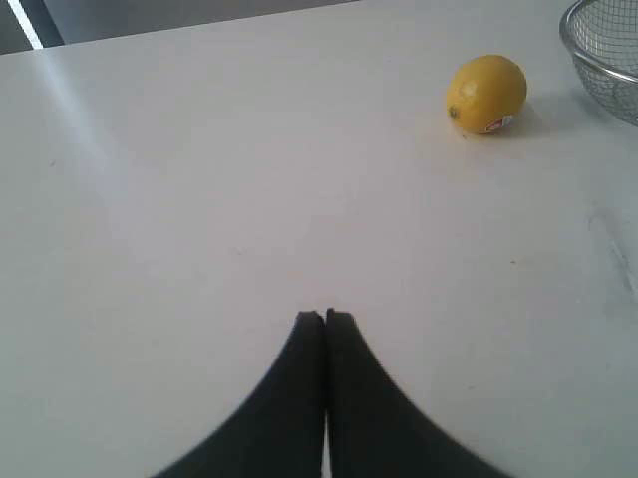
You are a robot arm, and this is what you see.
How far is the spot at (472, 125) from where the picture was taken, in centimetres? 37.7 centimetres
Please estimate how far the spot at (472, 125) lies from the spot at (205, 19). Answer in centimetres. 82.9 centimetres
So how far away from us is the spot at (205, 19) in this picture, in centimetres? 104.1 centimetres
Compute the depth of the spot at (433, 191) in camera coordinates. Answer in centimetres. 35.3 centimetres
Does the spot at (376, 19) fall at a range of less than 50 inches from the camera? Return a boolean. True
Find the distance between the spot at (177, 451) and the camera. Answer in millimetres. 229 millimetres
